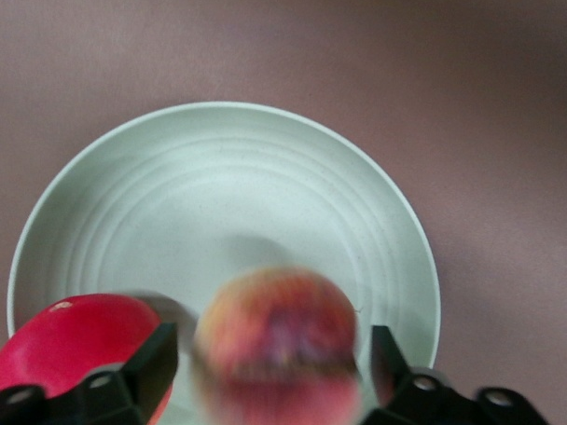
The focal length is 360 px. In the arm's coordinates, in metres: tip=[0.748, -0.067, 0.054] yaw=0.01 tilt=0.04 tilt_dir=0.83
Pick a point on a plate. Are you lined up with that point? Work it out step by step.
Plate: at (232, 194)
Spot straight below the gripper: (277, 335)
Gap right in the picture ≈ -0.025 m
Gap up in the picture ≈ 0.062 m
Picture right, in the arm's axes = (cos(yaw), sin(yaw)) = (cos(0.01), sin(0.01)) = (1.000, 0.010)
Picture up, in the arm's axes = (-sin(yaw), cos(yaw)) = (-0.010, 1.000)
Move = gap right · picture right + gap up · picture up = -0.025 · (1.000, 0.010) + 0.062 · (-0.010, 1.000) = (-0.026, 0.062) m
Goal = tip + move = (0.748, -0.067) + (-0.026, 0.062) = (0.722, -0.005) m
Distance to move = √((-0.026)² + 0.062²) = 0.067 m
Lined up (within 0.02 m)? 0.067 ≥ 0.02, so no
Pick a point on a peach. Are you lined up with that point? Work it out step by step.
Peach: at (276, 349)
Spot straight below the gripper: (277, 335)
Gap right in the picture ≈ 0.001 m
Gap up in the picture ≈ 0.010 m (as if seen from straight overhead; perspective puts the point's pixel below the landing spot)
Picture right, in the arm's axes = (cos(yaw), sin(yaw)) = (cos(0.01), sin(0.01)) = (1.000, 0.010)
Picture up, in the arm's axes = (-sin(yaw), cos(yaw)) = (-0.010, 1.000)
Move = gap right · picture right + gap up · picture up = 0.001 · (1.000, 0.010) + 0.010 · (-0.010, 1.000) = (0.001, 0.010) m
Goal = tip + move = (0.748, -0.067) + (0.001, 0.010) = (0.749, -0.057) m
Distance to move = √(0.001² + 0.010²) = 0.010 m
Lined up (within 0.02 m)? 0.010 < 0.02, so yes
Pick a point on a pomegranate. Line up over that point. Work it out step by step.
Pomegranate: at (74, 342)
Spot straight below the gripper: (277, 335)
Gap right in the picture ≈ -0.083 m
Gap up in the picture ≈ 0.006 m
Picture right, in the arm's axes = (cos(yaw), sin(yaw)) = (cos(0.01), sin(0.01)) = (1.000, 0.010)
Picture up, in the arm's axes = (-sin(yaw), cos(yaw)) = (-0.010, 1.000)
Move = gap right · picture right + gap up · picture up = -0.083 · (1.000, 0.010) + 0.006 · (-0.010, 1.000) = (-0.083, 0.005) m
Goal = tip + move = (0.748, -0.067) + (-0.083, 0.005) = (0.665, -0.062) m
Distance to move = √((-0.083)² + 0.005²) = 0.083 m
Lined up before the move (within 0.02 m)? 0.083 ≥ 0.02, so no
